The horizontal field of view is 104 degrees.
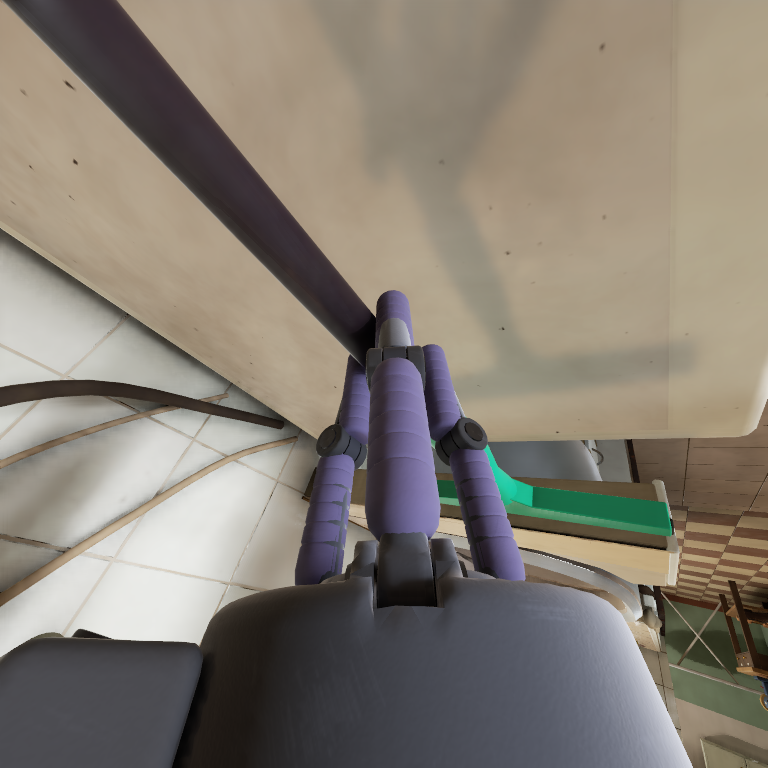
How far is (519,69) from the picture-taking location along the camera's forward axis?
11.1cm

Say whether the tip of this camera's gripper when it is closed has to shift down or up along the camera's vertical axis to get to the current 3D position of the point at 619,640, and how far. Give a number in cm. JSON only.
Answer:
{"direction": "down", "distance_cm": 4.8}

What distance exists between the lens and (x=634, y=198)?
0.133 m

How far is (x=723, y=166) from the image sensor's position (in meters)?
0.118

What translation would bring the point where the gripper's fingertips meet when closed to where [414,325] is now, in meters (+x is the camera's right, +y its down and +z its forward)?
(0.019, -0.034, 0.103)

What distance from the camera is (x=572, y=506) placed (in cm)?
20.2

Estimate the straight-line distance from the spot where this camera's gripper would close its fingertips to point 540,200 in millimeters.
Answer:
105

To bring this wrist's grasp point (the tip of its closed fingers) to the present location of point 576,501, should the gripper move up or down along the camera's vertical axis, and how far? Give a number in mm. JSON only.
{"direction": "down", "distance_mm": 92}

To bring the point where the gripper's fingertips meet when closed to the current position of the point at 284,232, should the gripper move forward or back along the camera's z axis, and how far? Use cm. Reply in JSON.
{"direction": "back", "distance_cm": 4.3}

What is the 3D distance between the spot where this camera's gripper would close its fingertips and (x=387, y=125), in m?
0.107

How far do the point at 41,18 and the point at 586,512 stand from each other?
0.290m

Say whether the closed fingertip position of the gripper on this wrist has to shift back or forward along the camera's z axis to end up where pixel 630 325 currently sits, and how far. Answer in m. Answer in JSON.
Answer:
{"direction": "forward", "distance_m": 0.052}

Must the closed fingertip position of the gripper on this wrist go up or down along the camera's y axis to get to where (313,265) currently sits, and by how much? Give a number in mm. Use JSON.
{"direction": "up", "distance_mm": 26}

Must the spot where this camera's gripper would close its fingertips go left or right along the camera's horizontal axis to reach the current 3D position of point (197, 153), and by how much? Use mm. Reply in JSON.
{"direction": "left", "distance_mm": 52}

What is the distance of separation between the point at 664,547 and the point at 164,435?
1.779 feet

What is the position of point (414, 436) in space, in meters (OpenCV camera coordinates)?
(0.006, 0.010, 0.059)

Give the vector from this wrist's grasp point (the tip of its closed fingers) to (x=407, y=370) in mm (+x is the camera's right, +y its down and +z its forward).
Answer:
(1, 9, -58)

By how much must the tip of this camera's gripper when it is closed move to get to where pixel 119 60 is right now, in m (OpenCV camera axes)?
(-0.062, -0.057, -0.069)

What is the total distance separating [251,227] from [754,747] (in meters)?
6.979

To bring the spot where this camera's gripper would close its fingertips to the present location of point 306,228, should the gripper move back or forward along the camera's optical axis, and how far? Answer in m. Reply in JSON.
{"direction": "forward", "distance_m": 0.058}
